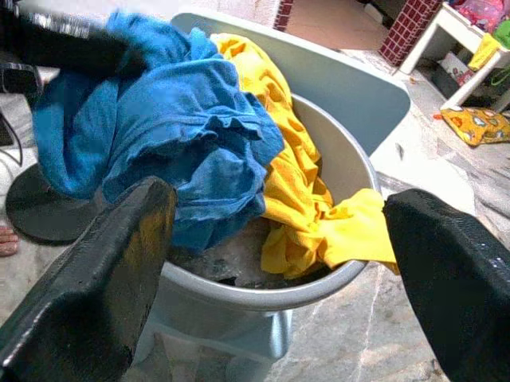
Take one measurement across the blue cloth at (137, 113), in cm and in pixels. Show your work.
Actual size ≈ 18.4 cm
Edge pixels: (58, 77), (264, 173)
Apparent size = √((264 - 58)² + (173 - 77)²) = 227 px
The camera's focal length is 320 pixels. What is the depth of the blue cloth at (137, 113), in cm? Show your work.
Depth = focal length × actual size / apparent size = 320 × 18.4 / 227 = 25.9 cm
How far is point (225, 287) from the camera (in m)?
0.277
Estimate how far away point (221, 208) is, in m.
0.280
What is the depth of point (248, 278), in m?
0.371
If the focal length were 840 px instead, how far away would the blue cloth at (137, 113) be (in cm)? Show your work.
Depth = focal length × actual size / apparent size = 840 × 18.4 / 227 = 68.1 cm
